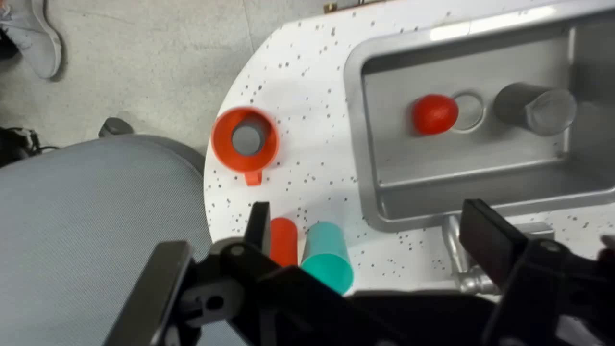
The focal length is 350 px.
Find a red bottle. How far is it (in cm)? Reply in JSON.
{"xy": [283, 240], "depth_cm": 32.3}
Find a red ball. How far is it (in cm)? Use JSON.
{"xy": [435, 115], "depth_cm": 34.0}
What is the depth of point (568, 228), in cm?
32.3
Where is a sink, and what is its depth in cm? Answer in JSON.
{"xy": [358, 120], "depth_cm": 31.3}
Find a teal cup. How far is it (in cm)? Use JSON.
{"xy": [327, 242], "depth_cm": 31.1}
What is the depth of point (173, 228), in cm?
47.8
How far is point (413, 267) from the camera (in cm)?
35.5
